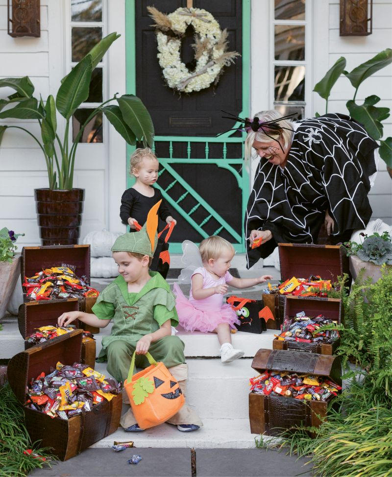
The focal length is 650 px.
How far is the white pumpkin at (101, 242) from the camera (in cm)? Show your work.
Endpoints: (80, 243), (122, 233)
Physical size ~ 34.6 cm
Size in the image = sqrt((122 - 80)**2 + (243 - 233)**2) = 43 px
Distance from the camera = focal length * physical size / size in the image = 650 * 34.6 / 43 = 523.0 cm
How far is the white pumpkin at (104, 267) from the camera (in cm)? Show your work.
Endpoints: (90, 268), (117, 268)
Physical size ~ 21.7 cm
Size in the image = 117 - 90 = 27 px
Distance from the camera = focal length * physical size / size in the image = 650 * 21.7 / 27 = 522.4 cm
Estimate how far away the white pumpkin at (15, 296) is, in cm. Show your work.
Endpoints: (20, 278), (7, 312)
Physical size ~ 21.6 cm
Size in the image = sqrt((20 - 7)**2 + (312 - 278)**2) = 36 px
Distance from the camera = focal length * physical size / size in the image = 650 * 21.6 / 36 = 390.0 cm
